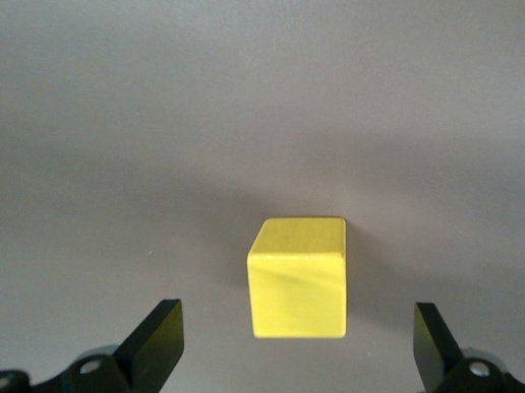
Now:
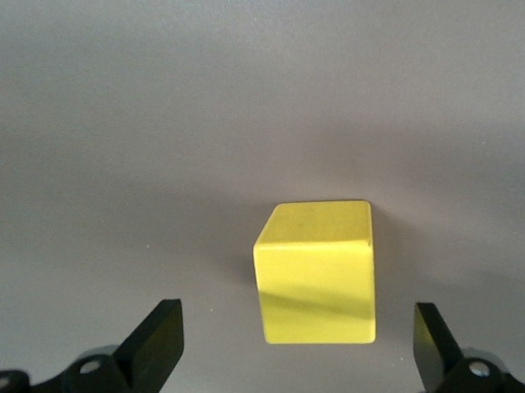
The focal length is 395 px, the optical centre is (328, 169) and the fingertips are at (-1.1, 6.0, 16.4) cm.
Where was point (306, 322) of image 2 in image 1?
[289, 319]
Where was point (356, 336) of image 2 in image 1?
[330, 331]
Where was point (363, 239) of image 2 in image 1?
[338, 251]
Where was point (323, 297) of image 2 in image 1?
[303, 298]
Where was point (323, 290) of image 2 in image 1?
[303, 293]
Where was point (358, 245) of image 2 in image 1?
[333, 256]
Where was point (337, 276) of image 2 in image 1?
[315, 282]
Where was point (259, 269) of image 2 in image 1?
[252, 275]
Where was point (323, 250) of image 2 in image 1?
[304, 260]
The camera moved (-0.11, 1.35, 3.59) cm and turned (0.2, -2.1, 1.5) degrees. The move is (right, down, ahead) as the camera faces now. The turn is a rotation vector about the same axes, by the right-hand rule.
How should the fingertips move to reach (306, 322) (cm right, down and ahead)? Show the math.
Match in image 1: (289, 319)
Lens distortion: small
Without the rotation = (289, 319) rotated by (-0.2, 2.1, -1.5) degrees = (307, 321)
Disparity in x = 307 - 306 = 1 px, too small to triangulate
Depth: about 16.7 cm
Right of the camera = (x - centre x) * depth / focal length = (306 - 328) * 16.7 / 395 = -0.9 cm
Down from the camera = (y - centre y) * depth / focal length = (322 - 169) * 16.7 / 395 = 6.5 cm
From the fingertips = (right, down, depth) - fingertips = (-0.9, 6.5, 16.7) - (-1.1, 6.0, 16.4) = (0.2, 0.5, 0.3) cm
Between the fingers? yes
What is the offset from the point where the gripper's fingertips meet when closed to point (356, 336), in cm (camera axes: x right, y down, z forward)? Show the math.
Match in image 1: (330, 331)
Lens distortion: small
Without the rotation = (330, 331) rotated by (-0.2, 2.1, -1.5) degrees = (349, 332)
Disparity in x = 349 - 356 = -7 px, too small to triangulate
Depth: about 16.7 cm
Right of the camera = (x - centre x) * depth / focal length = (356 - 328) * 16.7 / 395 = 1.2 cm
Down from the camera = (y - centre y) * depth / focal length = (336 - 169) * 16.7 / 395 = 7.1 cm
From the fingertips = (right, down, depth) - fingertips = (1.2, 7.1, 16.7) - (-1.1, 6.0, 16.4) = (2.3, 1.1, 0.3) cm
Between the fingers? maybe
